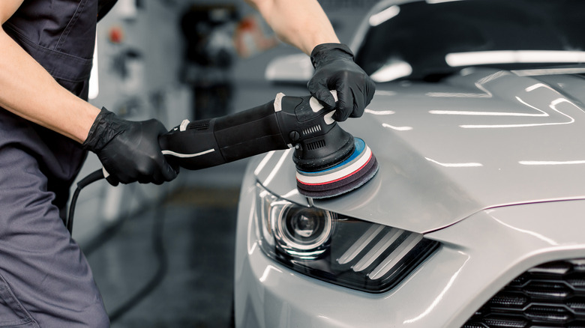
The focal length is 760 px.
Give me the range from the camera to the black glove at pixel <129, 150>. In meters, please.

1.57 metres

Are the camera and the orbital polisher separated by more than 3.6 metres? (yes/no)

no

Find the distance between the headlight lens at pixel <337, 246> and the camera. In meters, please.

1.63 metres

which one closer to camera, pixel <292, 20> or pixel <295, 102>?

pixel <295, 102>

